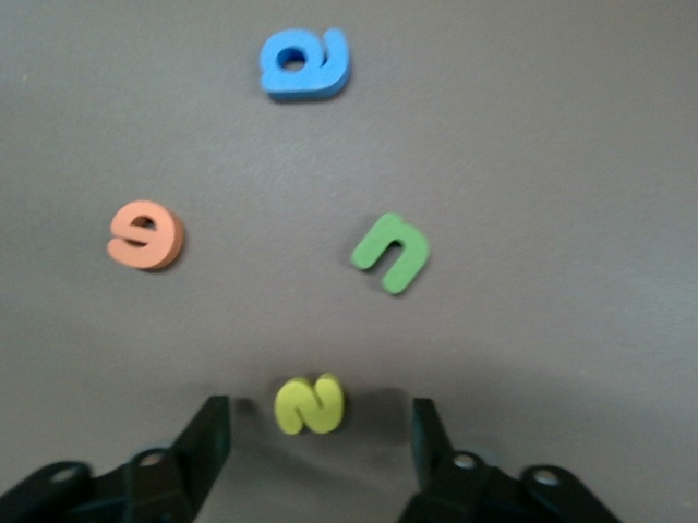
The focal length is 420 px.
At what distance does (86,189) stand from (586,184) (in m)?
0.199

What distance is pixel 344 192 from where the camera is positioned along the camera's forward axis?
16.6 cm

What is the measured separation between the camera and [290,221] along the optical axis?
166 millimetres

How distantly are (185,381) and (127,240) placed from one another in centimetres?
6.0

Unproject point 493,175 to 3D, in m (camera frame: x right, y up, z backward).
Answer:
(0.056, 0.034, -0.165)

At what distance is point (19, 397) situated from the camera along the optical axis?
0.167 metres

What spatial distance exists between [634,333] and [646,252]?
32mm

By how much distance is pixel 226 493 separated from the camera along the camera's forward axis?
16.3 cm

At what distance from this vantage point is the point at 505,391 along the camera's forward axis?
0.161 metres

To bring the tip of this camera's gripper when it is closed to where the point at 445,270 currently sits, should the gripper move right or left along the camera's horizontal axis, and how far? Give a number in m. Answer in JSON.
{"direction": "right", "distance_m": 0.047}

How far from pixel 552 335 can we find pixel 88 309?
18.3 cm

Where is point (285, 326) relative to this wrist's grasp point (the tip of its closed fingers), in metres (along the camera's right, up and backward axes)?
(-0.015, 0.035, -0.001)

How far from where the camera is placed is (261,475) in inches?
6.41

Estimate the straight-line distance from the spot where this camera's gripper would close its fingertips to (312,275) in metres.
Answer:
0.055

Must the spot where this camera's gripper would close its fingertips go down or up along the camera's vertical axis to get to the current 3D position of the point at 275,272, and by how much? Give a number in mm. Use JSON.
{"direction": "up", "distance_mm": 56}

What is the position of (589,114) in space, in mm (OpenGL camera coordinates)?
(94, 59, -165)

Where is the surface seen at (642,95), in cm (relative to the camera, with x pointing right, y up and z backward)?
(11.5, 6.6, -16.5)

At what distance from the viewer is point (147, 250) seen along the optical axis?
15.9 centimetres

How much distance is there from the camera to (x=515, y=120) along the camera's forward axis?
6.53 inches

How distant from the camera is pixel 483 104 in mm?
167

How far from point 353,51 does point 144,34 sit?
8.6 centimetres

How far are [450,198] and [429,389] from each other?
74mm
